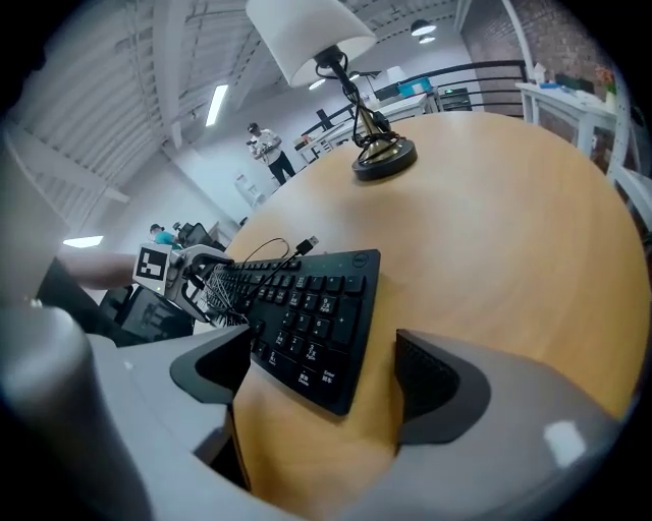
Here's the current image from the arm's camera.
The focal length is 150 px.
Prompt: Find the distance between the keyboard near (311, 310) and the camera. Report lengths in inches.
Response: 5.0 in

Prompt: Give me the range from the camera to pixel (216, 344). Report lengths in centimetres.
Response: 6.7 cm

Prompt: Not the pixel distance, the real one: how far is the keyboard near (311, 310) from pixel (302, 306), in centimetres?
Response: 1.4 cm

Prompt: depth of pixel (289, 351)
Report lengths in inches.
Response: 4.5 in

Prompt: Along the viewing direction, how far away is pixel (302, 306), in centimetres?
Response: 13.6 cm

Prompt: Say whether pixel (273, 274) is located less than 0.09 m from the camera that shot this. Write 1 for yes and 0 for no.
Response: 0

